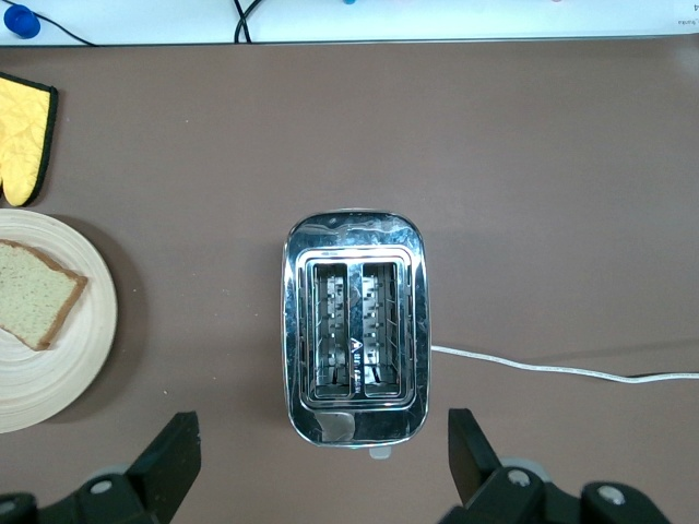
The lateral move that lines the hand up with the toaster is 0.7 in right.
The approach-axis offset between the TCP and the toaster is 10.9 in.
